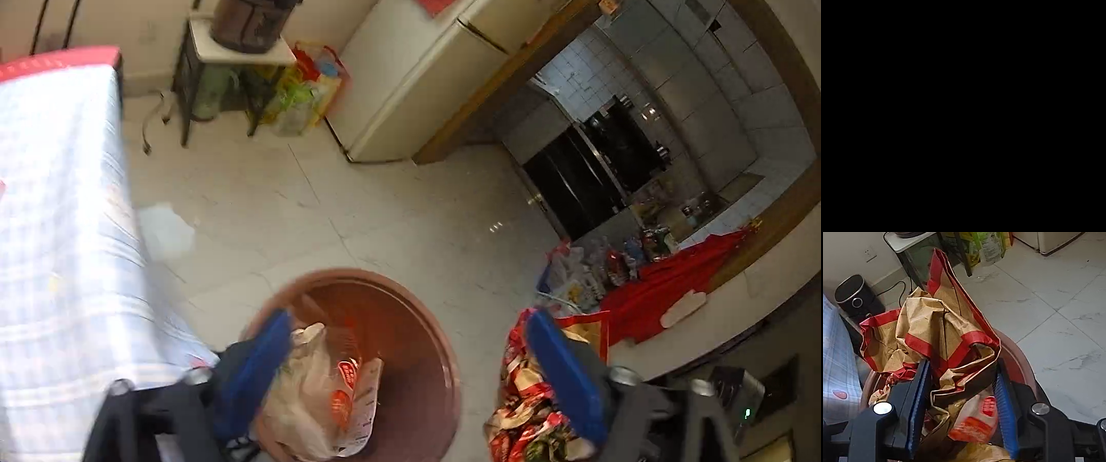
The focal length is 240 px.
Quick one: depth of the crumpled brown-and-red paper bag at 946,341 in millimetres?
=> About 116 mm.
50 mm — is the surface at 938,366 closer than that to the camera?
=> No.
the depth at the surface at 1061,242 in millimetres?
=> About 1344 mm.
Taking 50 mm as the threshold, is the surface at 964,347 beyond it from the camera?
=> Yes.
Which one's further back, the surface at 865,405 or the surface at 878,255?
=> The surface at 878,255.
how far the crumpled brown-and-red paper bag at 946,341 from the surface at 923,233
Give it in millimetres.
=> About 1160 mm.
How far apart are the surface at 865,405 and the surface at 938,366 in real space, point to point in millimetres?
=> About 271 mm.
